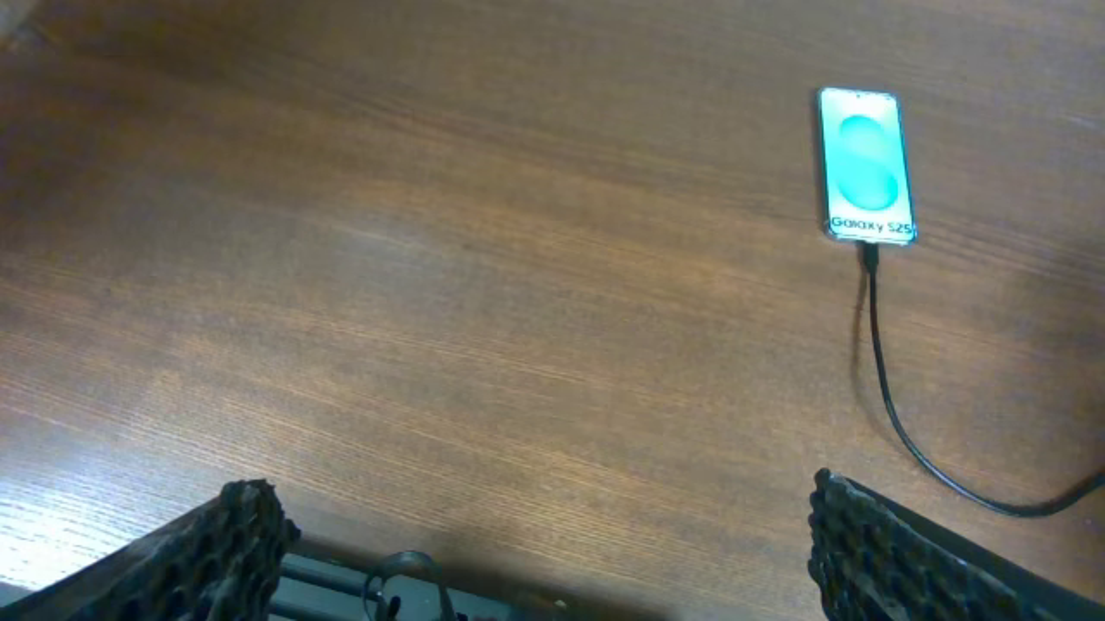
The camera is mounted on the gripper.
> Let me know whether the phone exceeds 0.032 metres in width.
yes
